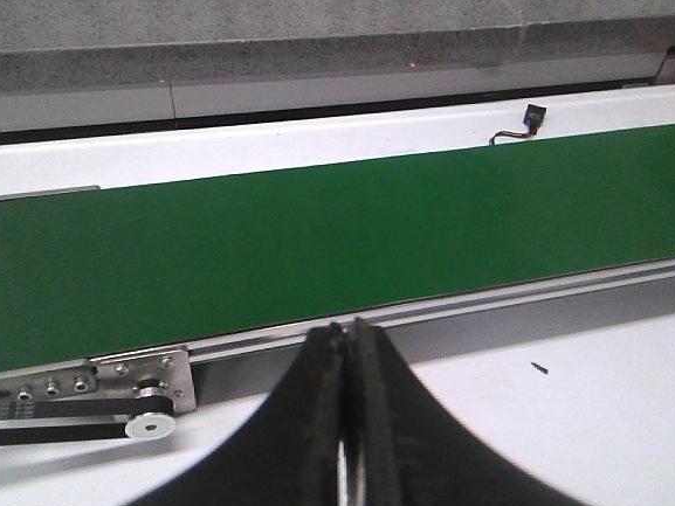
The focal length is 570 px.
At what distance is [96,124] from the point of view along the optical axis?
590 millimetres

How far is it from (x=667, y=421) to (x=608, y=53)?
44.2cm

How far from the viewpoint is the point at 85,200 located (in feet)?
1.369

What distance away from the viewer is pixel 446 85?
0.654 meters

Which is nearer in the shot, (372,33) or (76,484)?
(76,484)

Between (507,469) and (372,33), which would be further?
(372,33)

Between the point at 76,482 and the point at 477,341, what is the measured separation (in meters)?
0.280

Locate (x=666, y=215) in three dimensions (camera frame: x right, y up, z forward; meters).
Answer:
(0.246, 0.028, 0.429)

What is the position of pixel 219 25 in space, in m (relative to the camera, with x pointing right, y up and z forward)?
(-0.117, 0.227, 0.566)

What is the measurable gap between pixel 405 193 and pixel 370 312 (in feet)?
0.390

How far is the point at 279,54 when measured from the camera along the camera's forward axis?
56.5 cm

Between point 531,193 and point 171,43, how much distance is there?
352mm

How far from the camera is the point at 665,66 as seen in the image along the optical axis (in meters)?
0.711

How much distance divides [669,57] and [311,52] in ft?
1.505

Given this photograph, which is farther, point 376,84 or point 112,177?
point 376,84

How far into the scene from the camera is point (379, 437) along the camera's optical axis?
0.075 metres

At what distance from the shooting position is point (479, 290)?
0.373 m

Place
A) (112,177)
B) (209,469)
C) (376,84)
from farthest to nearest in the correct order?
1. (376,84)
2. (112,177)
3. (209,469)

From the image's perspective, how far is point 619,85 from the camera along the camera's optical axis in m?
0.717

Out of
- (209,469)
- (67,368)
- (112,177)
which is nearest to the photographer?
(209,469)

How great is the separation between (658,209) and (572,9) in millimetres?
313

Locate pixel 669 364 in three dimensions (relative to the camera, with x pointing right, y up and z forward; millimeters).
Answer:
(242, -81, 422)

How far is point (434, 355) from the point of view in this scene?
42.2cm
